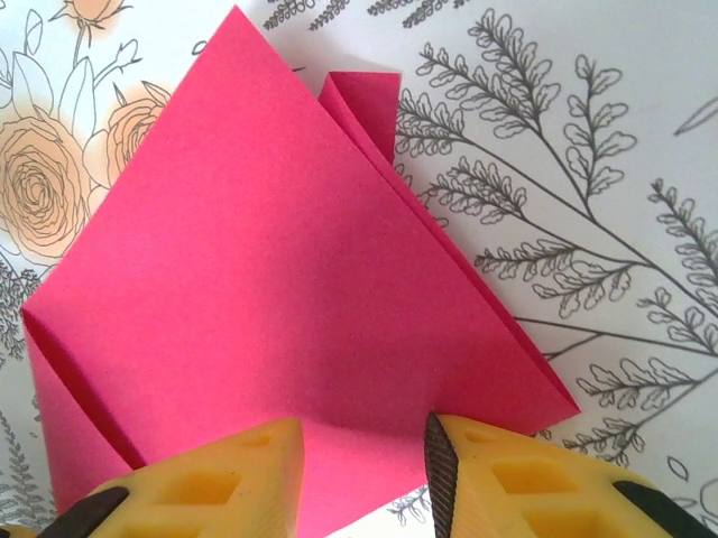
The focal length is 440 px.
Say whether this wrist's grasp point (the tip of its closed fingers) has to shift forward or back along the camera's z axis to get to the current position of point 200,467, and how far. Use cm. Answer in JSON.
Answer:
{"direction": "back", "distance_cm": 2.4}

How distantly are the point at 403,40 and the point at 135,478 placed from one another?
86 mm

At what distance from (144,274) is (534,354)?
0.091 metres

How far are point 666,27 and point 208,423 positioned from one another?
0.405 feet

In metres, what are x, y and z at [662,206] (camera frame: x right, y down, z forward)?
(0.050, -0.010, 0.072)

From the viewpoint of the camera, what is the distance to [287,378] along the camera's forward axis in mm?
101

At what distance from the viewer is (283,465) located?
0.236 ft

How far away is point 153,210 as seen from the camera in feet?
0.333

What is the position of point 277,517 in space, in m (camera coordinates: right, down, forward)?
(-0.013, 0.038, 0.067)

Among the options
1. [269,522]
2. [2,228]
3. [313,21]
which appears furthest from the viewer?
[2,228]

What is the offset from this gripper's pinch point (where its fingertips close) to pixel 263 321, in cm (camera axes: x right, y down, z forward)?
(-2.4, -2.4, 0.7)

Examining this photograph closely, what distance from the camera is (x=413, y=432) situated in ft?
0.308

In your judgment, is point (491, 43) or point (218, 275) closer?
point (491, 43)

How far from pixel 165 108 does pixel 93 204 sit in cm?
3.9

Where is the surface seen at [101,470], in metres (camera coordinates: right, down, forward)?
(-0.075, 0.058, 0.125)

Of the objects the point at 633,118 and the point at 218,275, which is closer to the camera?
the point at 633,118

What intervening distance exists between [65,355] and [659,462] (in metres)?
0.142

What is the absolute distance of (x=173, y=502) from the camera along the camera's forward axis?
6.2 centimetres

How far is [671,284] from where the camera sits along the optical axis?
0.074m

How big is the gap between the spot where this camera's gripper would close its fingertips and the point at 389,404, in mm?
8

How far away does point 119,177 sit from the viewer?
102mm

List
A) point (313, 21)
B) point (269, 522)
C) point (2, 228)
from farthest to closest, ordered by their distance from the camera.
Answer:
point (2, 228) > point (313, 21) > point (269, 522)

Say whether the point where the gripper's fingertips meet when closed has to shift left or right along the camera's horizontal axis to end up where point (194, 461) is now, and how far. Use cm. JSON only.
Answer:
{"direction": "left", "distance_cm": 2.8}

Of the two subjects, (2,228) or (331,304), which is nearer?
(331,304)

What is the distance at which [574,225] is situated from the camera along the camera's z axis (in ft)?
0.252

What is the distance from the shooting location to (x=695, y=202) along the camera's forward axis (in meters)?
0.070

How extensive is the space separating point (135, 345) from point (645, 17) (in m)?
0.126
